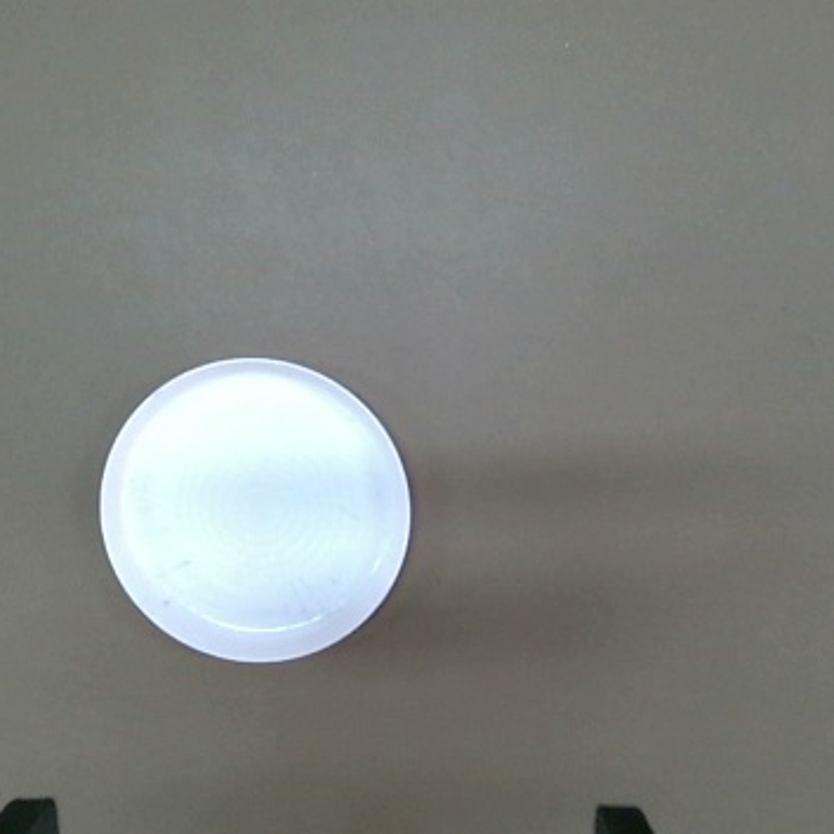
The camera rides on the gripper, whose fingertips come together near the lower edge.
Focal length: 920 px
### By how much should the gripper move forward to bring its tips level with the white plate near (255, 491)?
about 39 cm

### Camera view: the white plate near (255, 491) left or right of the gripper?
left

